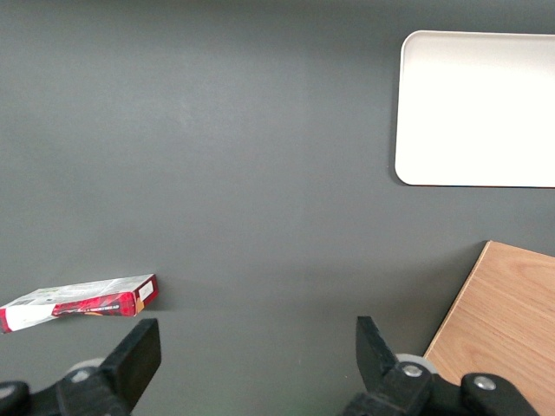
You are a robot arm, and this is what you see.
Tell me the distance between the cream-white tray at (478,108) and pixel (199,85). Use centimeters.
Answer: around 50.0 centimeters
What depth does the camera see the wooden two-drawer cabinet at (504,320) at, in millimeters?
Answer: around 502 millimeters
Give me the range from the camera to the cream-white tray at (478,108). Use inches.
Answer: around 23.7 inches
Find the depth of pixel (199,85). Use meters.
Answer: around 0.581 meters
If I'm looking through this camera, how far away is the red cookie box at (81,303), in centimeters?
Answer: around 51.8 centimeters
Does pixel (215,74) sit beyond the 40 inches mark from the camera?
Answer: no
